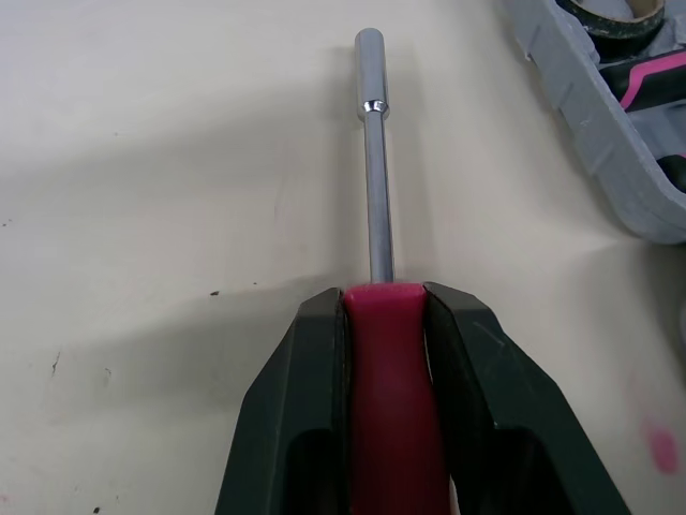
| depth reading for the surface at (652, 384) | 4 inches |
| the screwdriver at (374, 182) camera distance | 4 inches |
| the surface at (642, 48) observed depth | 5 inches |
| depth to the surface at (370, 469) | 3 inches |
